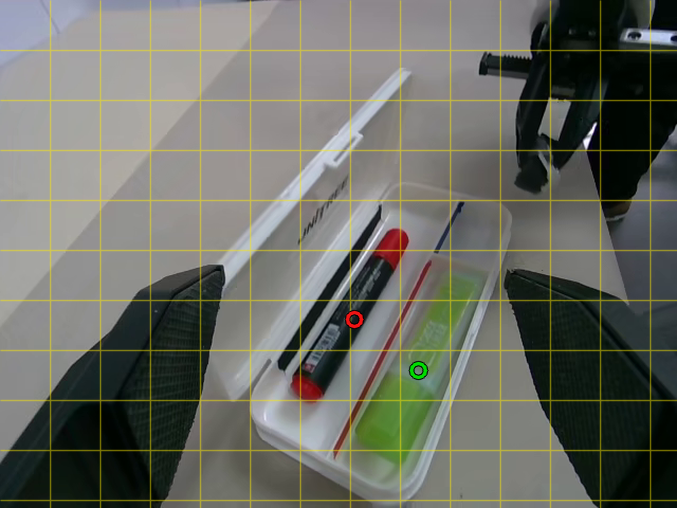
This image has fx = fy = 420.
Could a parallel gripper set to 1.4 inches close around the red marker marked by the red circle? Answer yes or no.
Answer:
yes
